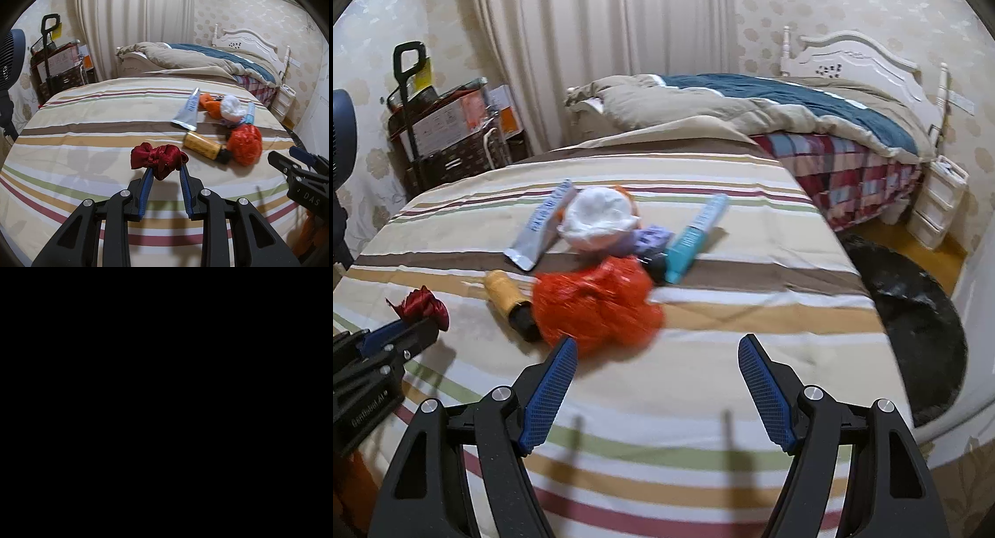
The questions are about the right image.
the silver tube at pixel <543, 229> compared to the orange plastic bag at pixel <595, 306>, nearer: the orange plastic bag
more distant: the teal tube at pixel <696, 239> or the white wad at pixel <598, 218>: the teal tube
the purple wrapper at pixel <653, 239> z distance from camera: 0.211 m
